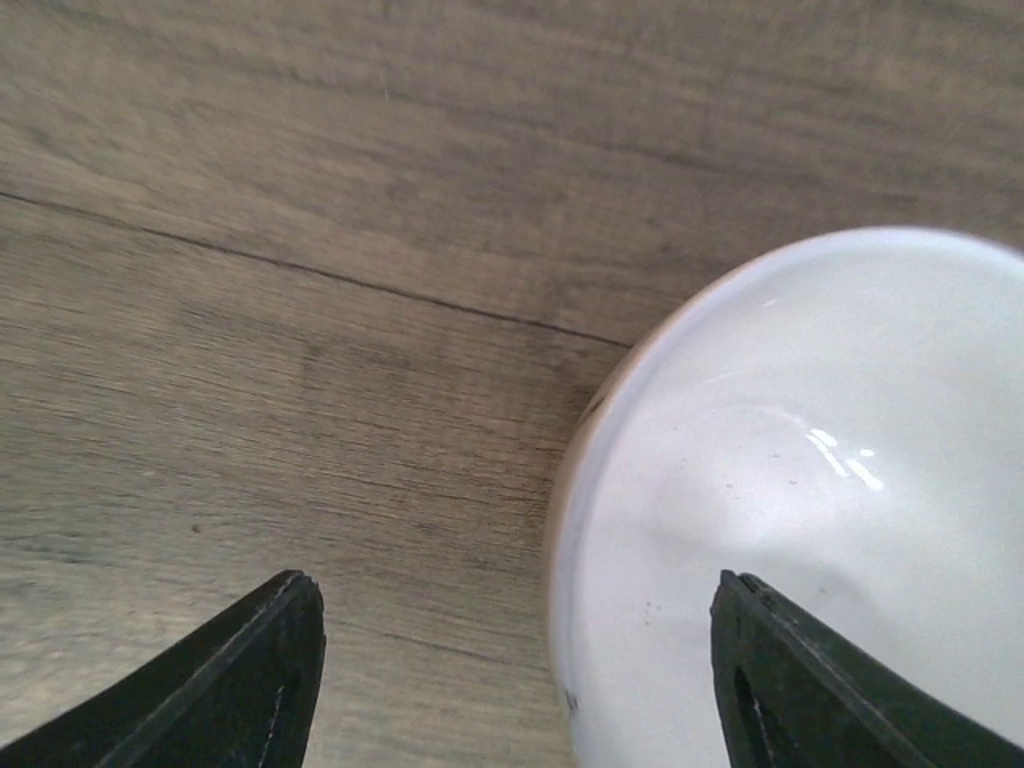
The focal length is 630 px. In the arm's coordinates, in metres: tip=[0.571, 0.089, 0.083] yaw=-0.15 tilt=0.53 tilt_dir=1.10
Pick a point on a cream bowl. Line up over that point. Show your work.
Cream bowl: pixel (816, 498)
Going straight down, the gripper lands at: (519, 609)
Gap right in the image: about 0.084 m
Gap up in the image: about 0.011 m
Image right, in the arm's axes = (cos(yaw), sin(yaw)) = (cos(-0.15), sin(-0.15)) = (0.989, -0.149)
Image up, in the arm's axes = (-sin(yaw), cos(yaw)) = (0.149, 0.989)
Move = gap right * image right + gap up * image up = 0.084 * (0.989, -0.149) + 0.011 * (0.149, 0.989) = (0.085, -0.002) m
New position = tip + move = (0.571, 0.089) + (0.085, -0.002) = (0.656, 0.087) m
Length of the move = sqrt(0.085^2 + (-0.002)^2) = 0.085 m
Lined up before moving (within 0.02 m)? 0.085 >= 0.02, so no
